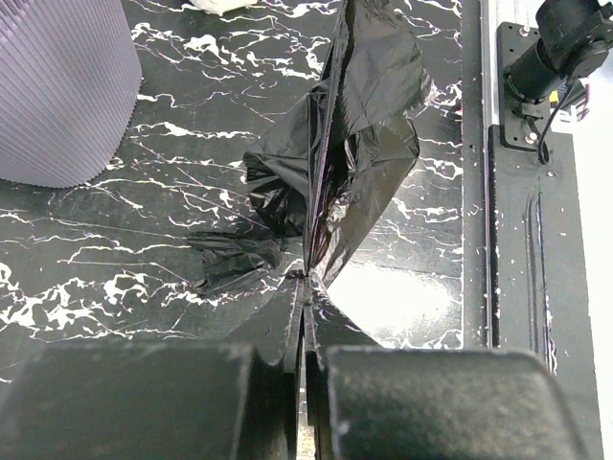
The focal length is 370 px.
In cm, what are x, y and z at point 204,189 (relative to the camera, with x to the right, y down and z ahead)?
(-11.8, -5.0, 42.4)

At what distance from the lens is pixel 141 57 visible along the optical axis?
45.5 centimetres

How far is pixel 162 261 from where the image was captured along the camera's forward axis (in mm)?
399

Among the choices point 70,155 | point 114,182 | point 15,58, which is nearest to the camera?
point 15,58

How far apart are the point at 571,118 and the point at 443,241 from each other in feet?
0.913

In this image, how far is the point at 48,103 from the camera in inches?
11.24

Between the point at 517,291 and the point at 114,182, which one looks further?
the point at 517,291

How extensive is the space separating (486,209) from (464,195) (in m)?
0.034

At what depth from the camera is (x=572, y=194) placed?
1.595ft

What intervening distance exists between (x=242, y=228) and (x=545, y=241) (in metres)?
0.374

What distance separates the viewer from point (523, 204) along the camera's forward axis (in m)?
0.475

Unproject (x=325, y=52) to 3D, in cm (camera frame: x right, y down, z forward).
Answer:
(2.3, -24.0, 49.2)

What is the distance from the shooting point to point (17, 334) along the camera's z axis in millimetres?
363

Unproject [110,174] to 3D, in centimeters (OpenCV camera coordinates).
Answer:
(-22.0, -6.5, 41.4)

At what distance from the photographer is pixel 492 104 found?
20.06 inches

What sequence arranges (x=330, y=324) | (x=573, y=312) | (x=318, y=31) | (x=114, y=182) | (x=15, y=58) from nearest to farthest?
(x=330, y=324) → (x=15, y=58) → (x=114, y=182) → (x=573, y=312) → (x=318, y=31)

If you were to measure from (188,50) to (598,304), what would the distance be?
599 mm

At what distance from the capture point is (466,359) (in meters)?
0.040

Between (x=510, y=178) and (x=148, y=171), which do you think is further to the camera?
(x=510, y=178)

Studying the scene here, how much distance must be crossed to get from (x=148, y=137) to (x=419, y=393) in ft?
1.497

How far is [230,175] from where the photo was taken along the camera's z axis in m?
0.433

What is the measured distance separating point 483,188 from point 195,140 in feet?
1.218

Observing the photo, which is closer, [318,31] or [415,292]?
[415,292]
